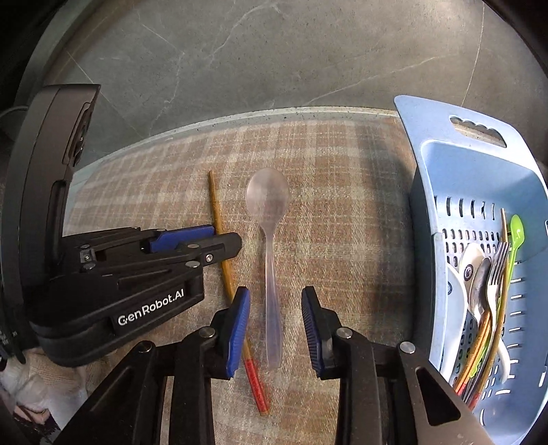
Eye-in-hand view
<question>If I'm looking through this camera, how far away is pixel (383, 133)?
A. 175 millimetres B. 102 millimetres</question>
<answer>A</answer>
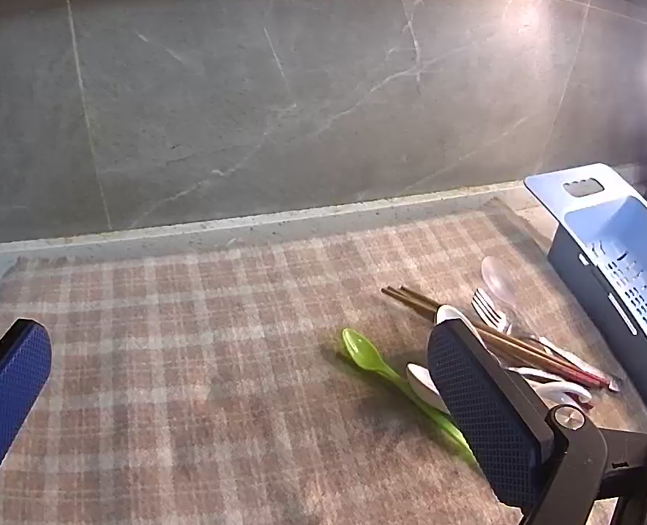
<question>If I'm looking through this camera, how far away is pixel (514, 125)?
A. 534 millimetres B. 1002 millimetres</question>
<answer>A</answer>
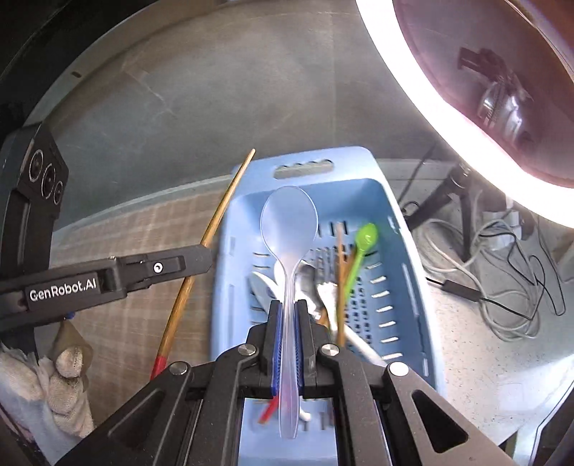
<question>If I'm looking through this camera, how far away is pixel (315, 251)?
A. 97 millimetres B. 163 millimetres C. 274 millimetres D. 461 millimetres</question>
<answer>C</answer>
